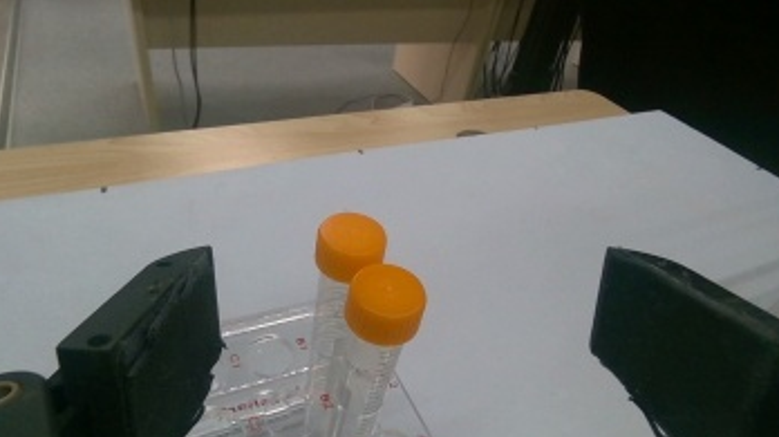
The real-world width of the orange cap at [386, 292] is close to 19 mm.
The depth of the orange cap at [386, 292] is 128 mm.
